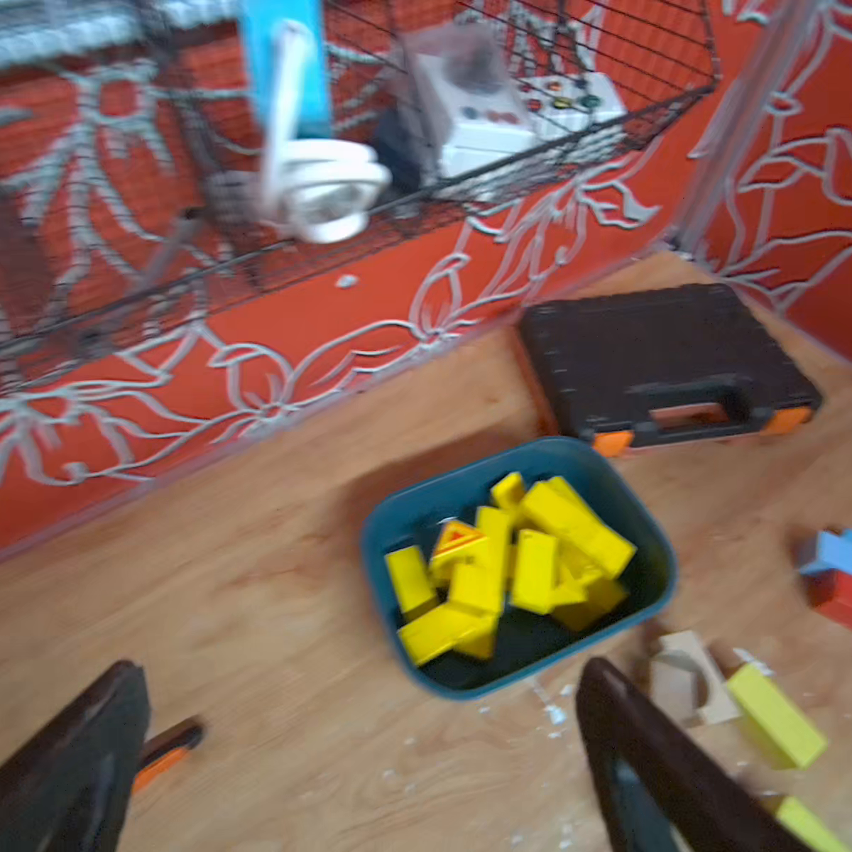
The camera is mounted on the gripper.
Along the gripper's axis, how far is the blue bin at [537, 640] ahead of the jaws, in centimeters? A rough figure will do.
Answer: Around 22 cm forward.
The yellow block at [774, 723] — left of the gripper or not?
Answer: no
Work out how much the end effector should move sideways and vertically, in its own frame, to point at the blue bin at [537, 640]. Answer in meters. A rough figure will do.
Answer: The alignment correction needed for the blue bin at [537, 640] in the gripper frame is 0.16 m to the right and 0.26 m down.
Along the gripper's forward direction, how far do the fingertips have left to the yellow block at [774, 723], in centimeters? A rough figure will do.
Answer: About 15 cm.
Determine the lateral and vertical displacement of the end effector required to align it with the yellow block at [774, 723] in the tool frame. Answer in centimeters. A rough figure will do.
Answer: Move the gripper 30 cm to the right and 26 cm down.
